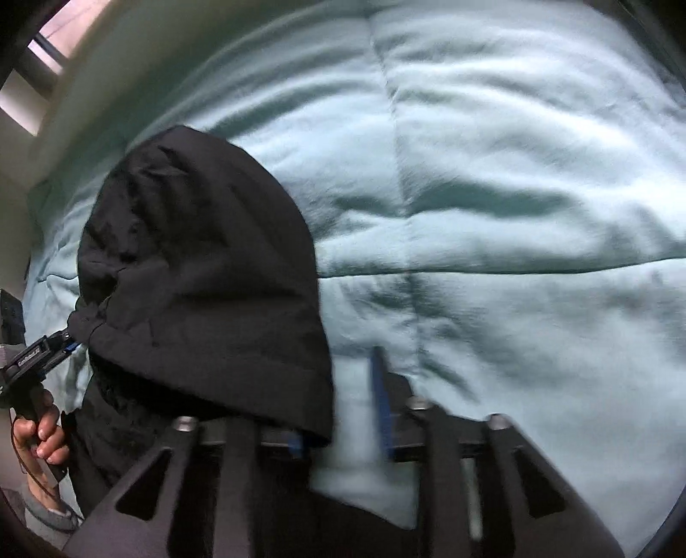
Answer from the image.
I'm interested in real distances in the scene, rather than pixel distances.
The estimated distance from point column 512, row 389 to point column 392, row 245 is 4.0 inches.
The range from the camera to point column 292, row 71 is 6.8 inches.
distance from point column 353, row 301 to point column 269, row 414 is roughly 3.1 inches
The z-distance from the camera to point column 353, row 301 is 5.6 inches.
